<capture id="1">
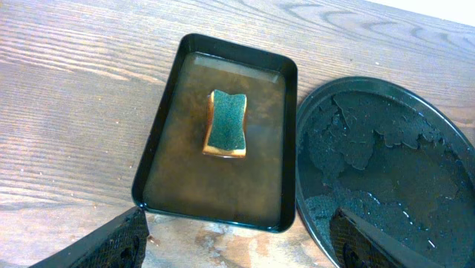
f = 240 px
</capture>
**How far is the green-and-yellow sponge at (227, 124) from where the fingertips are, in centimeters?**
23.5 centimetres

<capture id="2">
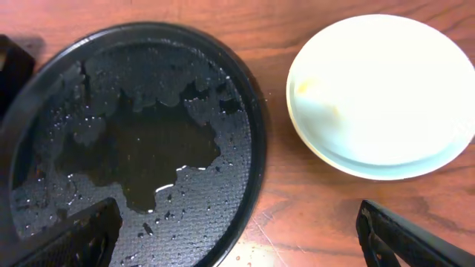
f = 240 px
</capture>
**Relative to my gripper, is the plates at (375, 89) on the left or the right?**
Right

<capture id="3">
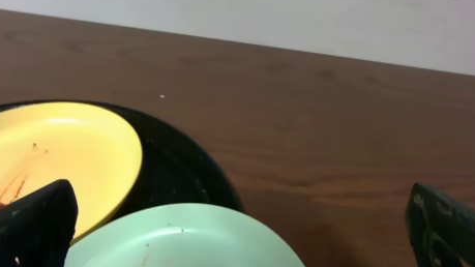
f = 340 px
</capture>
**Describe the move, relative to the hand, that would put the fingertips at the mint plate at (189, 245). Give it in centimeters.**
Left 3.6 centimetres, then down 13.8 centimetres, then forward 10.6 centimetres

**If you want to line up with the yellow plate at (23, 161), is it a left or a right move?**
Left

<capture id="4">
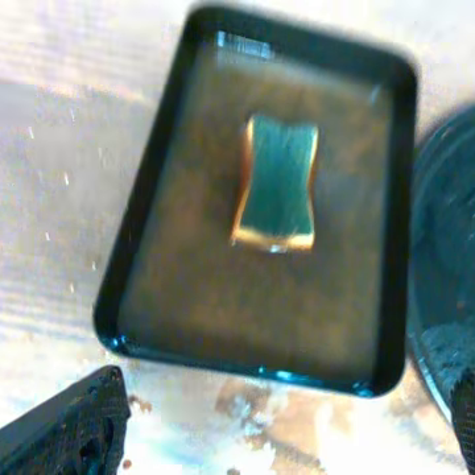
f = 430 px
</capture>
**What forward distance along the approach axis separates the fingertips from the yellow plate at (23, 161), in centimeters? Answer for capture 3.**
18.1 centimetres

